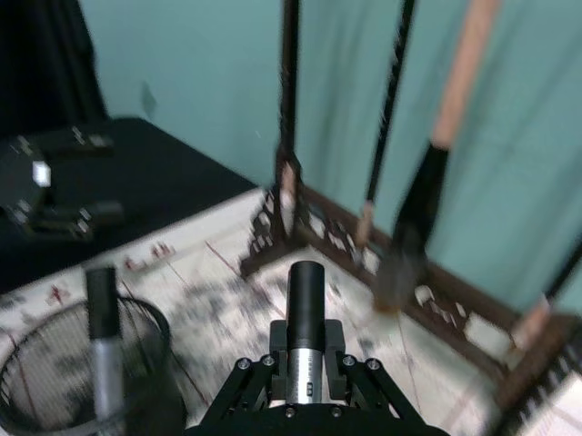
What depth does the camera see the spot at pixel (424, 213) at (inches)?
8.5 inches
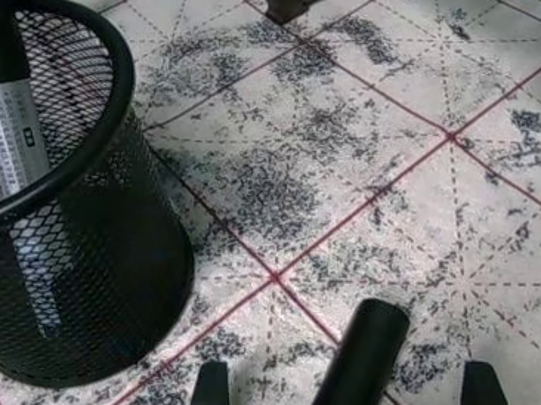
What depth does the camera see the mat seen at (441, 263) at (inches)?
8.7 inches
